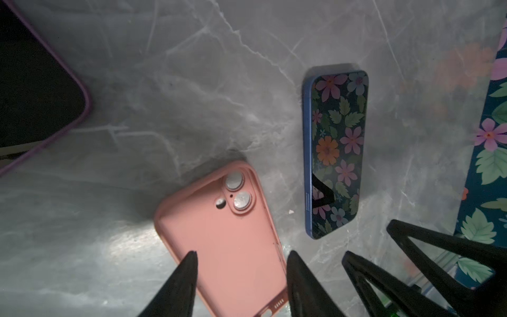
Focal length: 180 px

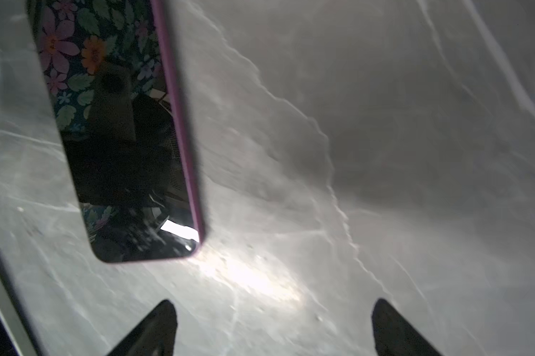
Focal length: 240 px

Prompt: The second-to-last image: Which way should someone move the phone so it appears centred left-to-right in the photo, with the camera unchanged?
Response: Left.

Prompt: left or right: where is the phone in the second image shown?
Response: Left.

